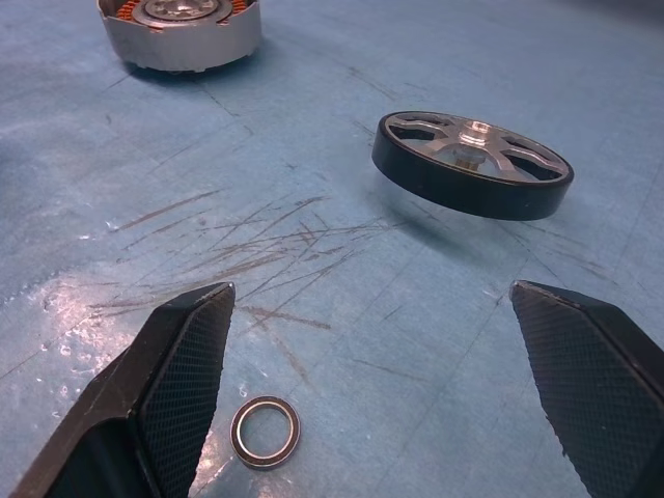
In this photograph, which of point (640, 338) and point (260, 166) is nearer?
point (640, 338)

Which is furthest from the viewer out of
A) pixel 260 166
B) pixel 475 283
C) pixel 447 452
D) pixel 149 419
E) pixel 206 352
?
pixel 260 166

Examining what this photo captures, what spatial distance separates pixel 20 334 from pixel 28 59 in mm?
200

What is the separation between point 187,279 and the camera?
160 mm

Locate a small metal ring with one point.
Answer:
(267,432)

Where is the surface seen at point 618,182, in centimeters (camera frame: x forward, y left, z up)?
(21.3, -15.4, 3.6)

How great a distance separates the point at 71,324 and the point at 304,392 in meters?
0.087

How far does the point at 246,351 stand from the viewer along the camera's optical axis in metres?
0.143

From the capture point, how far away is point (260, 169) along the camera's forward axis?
202 mm

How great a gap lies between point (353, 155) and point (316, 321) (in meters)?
0.099

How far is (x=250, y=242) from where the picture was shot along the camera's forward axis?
173 mm

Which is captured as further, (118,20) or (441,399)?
(118,20)

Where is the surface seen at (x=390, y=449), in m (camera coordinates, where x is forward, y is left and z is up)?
(0.125, -0.020, -0.062)

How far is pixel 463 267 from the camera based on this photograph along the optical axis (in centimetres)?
17.2

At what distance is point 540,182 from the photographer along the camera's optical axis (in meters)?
0.153

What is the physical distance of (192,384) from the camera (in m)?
0.077

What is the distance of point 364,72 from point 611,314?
0.231 metres

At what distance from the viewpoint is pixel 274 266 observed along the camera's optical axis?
6.54 inches
